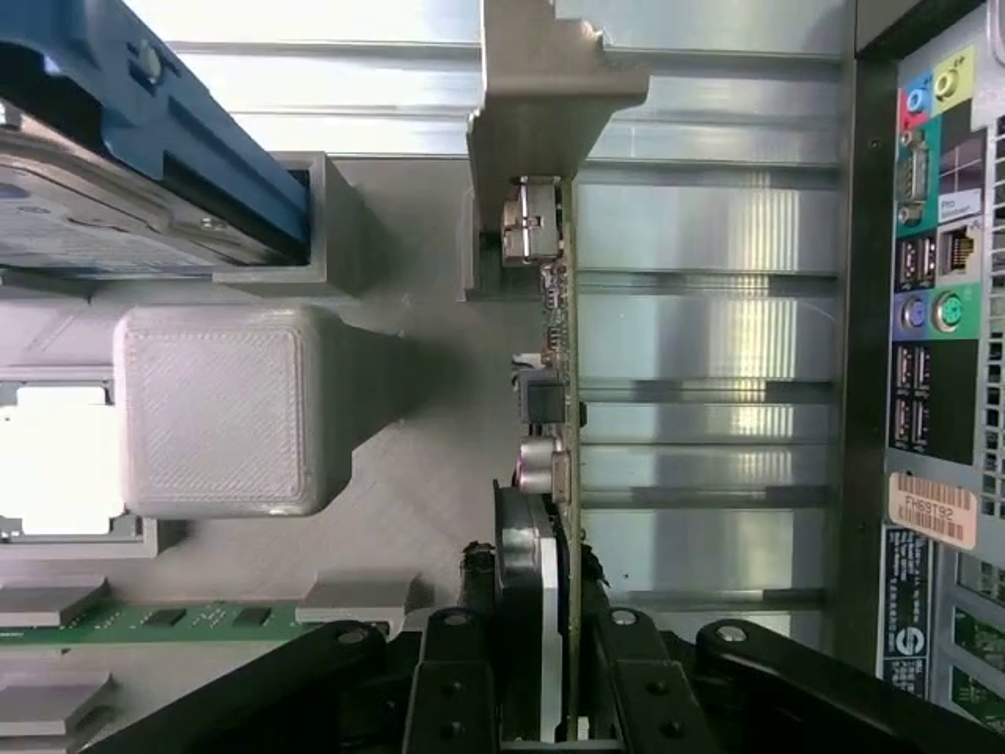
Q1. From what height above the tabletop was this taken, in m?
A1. 0.222 m

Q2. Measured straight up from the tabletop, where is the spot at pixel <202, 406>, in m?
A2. 0.142 m

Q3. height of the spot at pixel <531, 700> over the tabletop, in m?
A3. 0.111 m

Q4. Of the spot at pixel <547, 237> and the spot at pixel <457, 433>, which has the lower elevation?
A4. the spot at pixel <457, 433>

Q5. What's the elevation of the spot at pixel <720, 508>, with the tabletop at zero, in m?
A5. 0.000 m

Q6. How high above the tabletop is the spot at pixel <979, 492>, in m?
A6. 0.058 m

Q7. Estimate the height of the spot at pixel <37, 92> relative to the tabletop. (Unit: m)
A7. 0.141 m

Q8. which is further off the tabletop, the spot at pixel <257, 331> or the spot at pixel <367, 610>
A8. the spot at pixel <257, 331>

